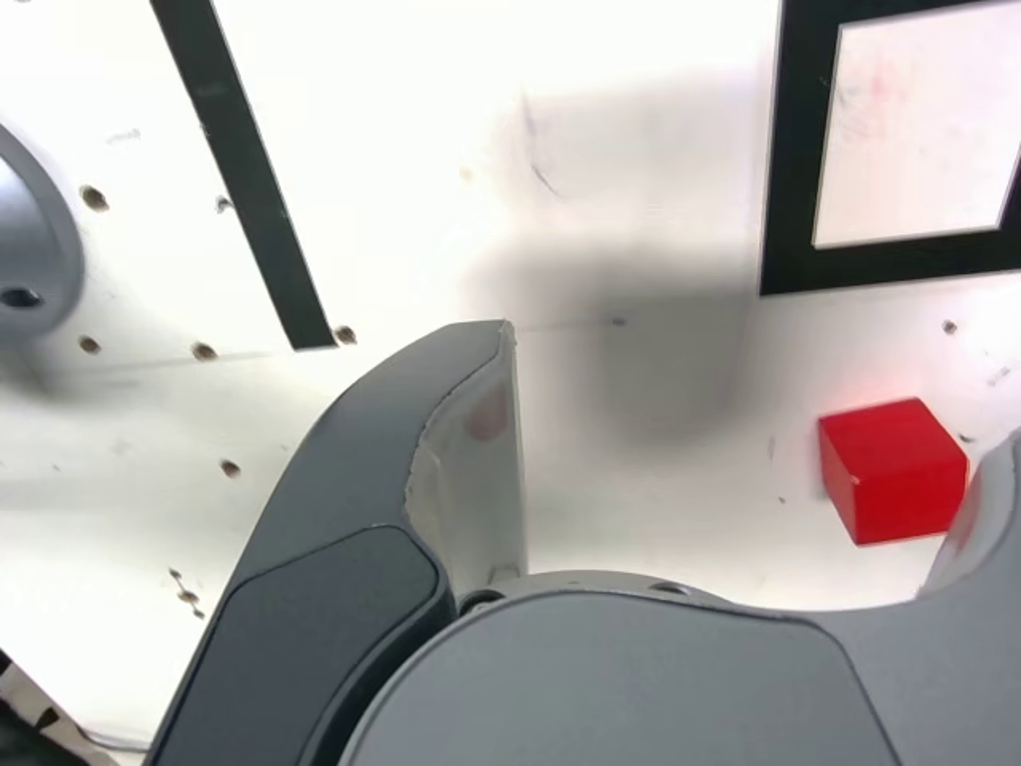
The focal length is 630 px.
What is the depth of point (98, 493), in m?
0.321
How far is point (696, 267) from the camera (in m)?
0.231
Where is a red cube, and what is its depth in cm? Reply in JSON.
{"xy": [895, 469], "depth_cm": 23.1}
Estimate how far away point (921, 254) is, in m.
0.222
